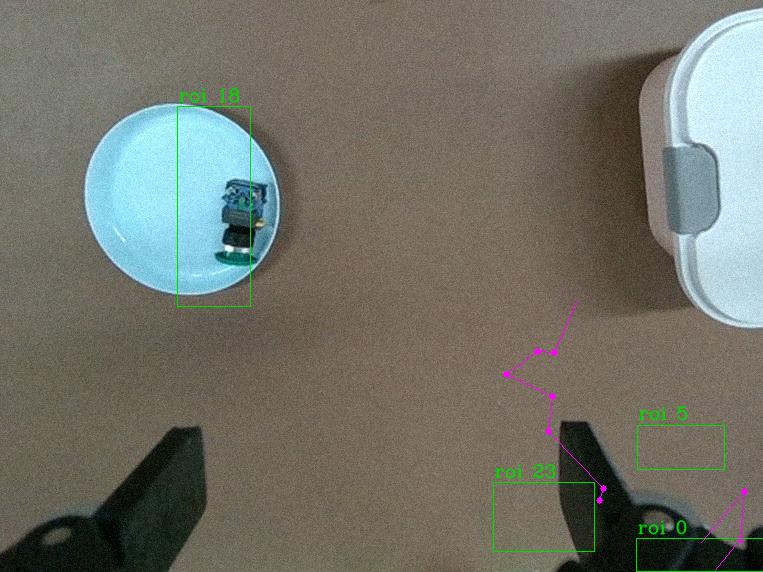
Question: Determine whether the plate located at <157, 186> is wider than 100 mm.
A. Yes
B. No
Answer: A

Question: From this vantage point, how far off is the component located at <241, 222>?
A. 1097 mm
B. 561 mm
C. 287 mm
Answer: B

